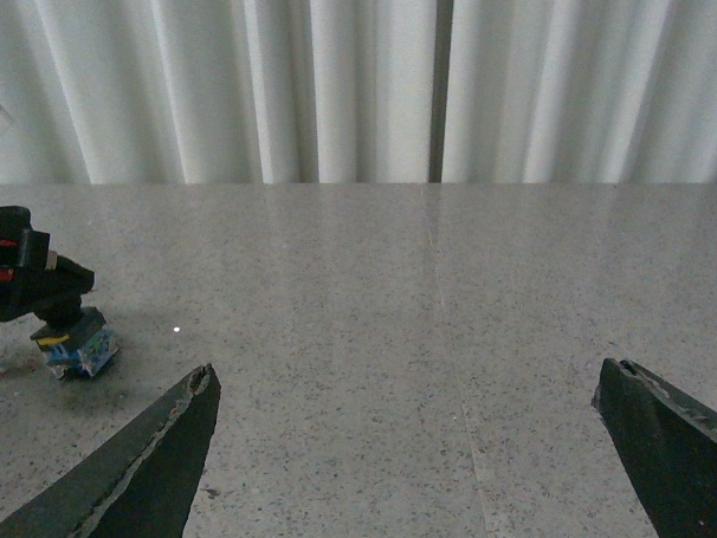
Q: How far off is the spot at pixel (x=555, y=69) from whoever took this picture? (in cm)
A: 61.7 centimeters
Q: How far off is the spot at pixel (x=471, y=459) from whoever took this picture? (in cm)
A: 27.6 centimeters
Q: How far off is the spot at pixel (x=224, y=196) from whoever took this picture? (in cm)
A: 63.5 centimeters
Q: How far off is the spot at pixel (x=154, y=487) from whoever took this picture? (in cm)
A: 7.4 centimeters
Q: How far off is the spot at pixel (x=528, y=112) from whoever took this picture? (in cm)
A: 65.9 centimeters
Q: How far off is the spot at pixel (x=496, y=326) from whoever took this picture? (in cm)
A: 38.6 centimeters
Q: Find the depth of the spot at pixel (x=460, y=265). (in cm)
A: 47.4 centimeters
